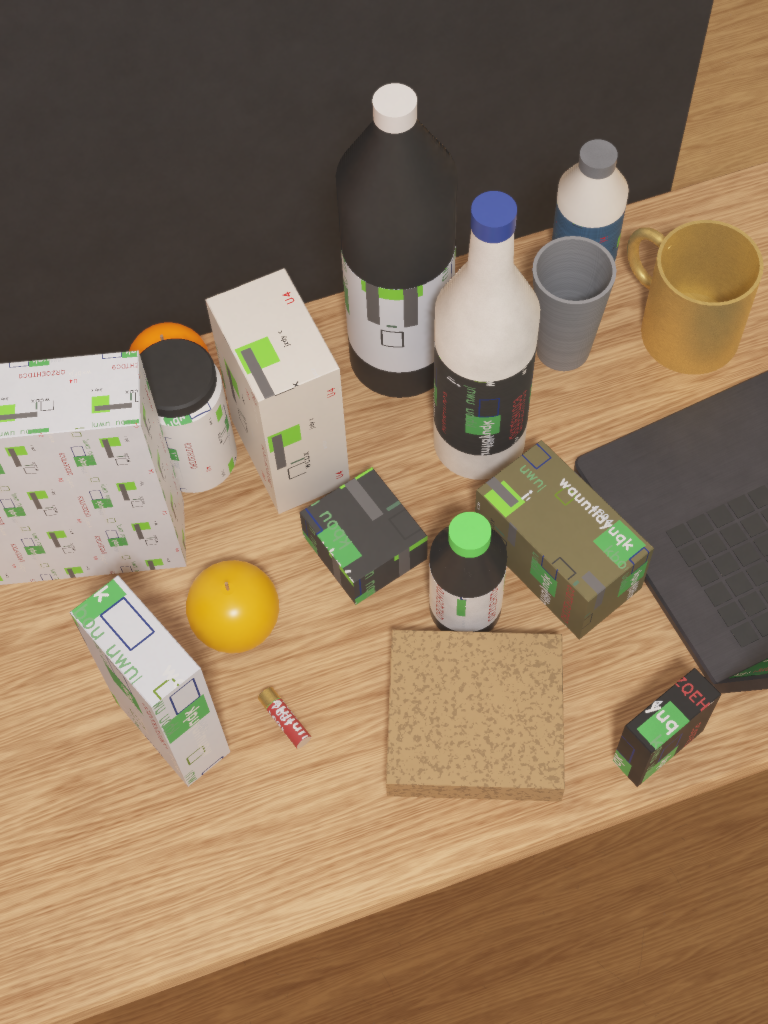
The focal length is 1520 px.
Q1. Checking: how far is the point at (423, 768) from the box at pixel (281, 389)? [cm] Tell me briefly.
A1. Somewhere around 29.2 centimetres.

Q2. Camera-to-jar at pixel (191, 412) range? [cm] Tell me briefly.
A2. Around 113.7 centimetres.

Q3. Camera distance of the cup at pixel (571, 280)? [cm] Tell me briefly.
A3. It's roughly 125.6 centimetres from the lens.

